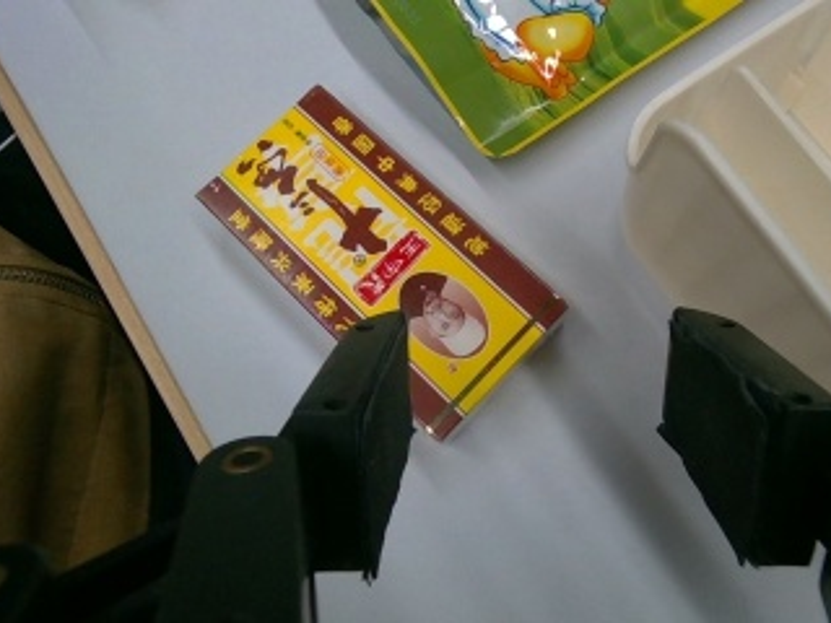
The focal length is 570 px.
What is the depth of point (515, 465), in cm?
19.1
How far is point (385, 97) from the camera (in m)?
0.224
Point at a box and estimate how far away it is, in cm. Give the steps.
Position in the image: (359, 234)
Edge pixels: (318, 320), (443, 195)
Span in the image = √((443 − 318)² + (320 − 195)²) = 177 px
Actual span ≈ 5.8 cm
Distance from the camera = focal length × actual span / span in the image = 570 × 5.8 / 177 = 18.7 cm
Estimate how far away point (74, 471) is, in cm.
24.8
